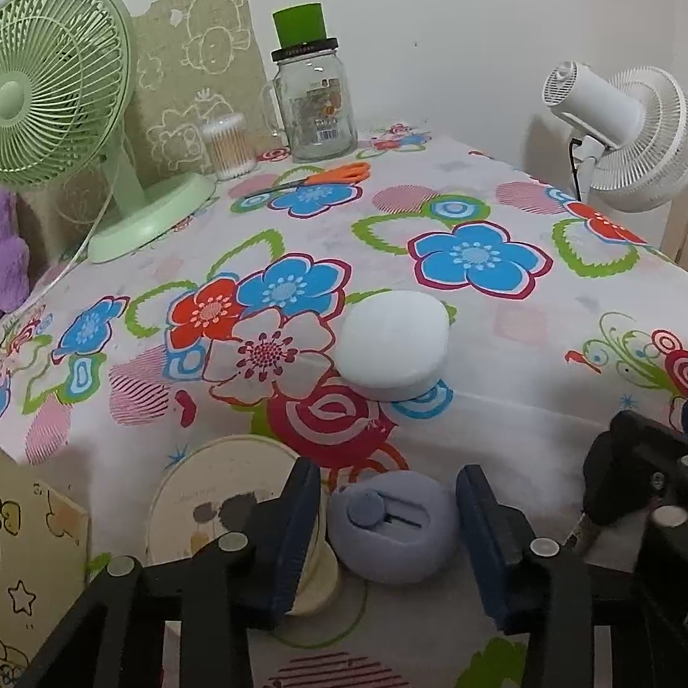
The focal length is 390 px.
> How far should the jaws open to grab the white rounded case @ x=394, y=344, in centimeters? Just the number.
4.6
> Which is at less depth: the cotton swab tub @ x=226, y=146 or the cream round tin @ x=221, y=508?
cream round tin
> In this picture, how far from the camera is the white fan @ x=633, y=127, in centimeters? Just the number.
42.8
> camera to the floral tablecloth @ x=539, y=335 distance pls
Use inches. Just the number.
6.7
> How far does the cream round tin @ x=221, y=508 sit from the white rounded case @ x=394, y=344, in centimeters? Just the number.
9.1
